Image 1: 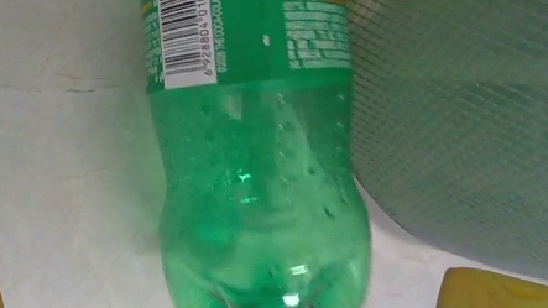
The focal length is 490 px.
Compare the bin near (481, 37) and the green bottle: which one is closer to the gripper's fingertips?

green bottle

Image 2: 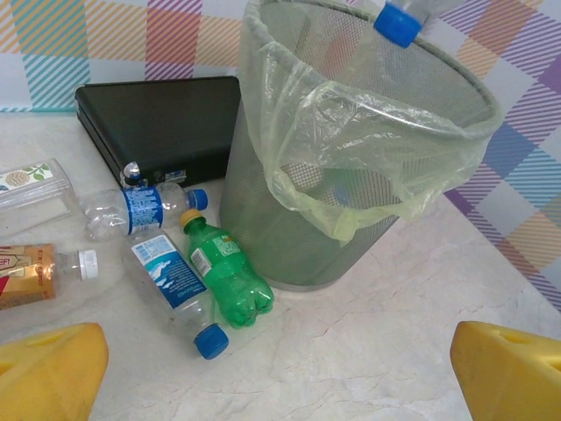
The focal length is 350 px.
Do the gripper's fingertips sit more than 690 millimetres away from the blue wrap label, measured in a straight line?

no

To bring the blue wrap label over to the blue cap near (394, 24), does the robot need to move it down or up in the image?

up

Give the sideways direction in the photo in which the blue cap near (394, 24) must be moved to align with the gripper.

left

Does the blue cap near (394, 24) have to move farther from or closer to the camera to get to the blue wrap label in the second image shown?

farther

